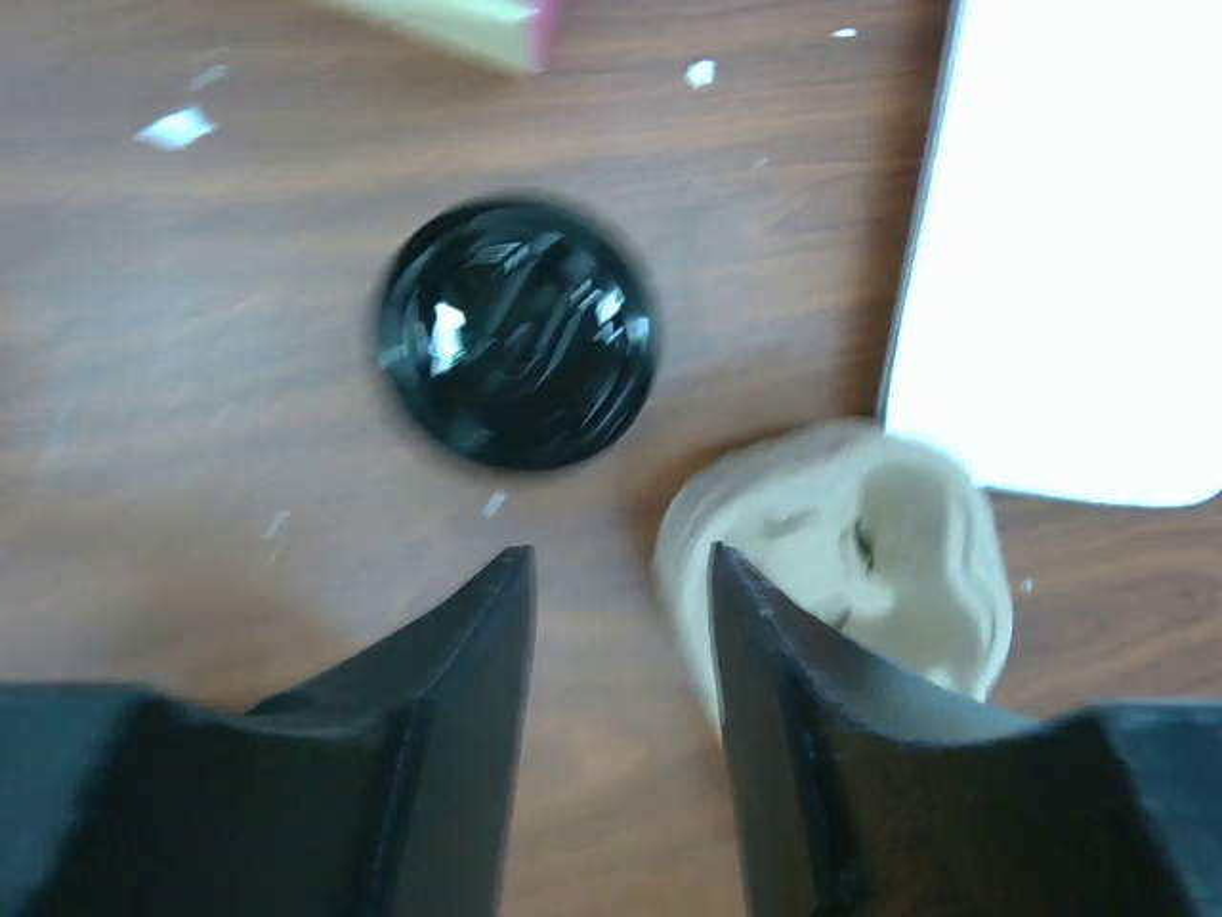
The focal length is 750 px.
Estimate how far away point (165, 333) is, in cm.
27.0
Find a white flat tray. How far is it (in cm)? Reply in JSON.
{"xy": [1079, 249], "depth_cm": 27.7}
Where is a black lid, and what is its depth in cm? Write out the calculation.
Position in the image: (516, 335)
Endpoints: (454, 209), (580, 460)
Span in the image = √((580 − 454)² + (460 − 209)²) = 281 px
True span ≈ 9.2 cm
Depth = focal length × true span / span in the image = 750 × 9.2 / 281 = 24.6 cm
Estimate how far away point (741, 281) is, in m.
0.29
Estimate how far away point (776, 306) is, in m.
0.29
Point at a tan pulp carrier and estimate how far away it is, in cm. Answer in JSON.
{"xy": [860, 554], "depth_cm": 28.1}
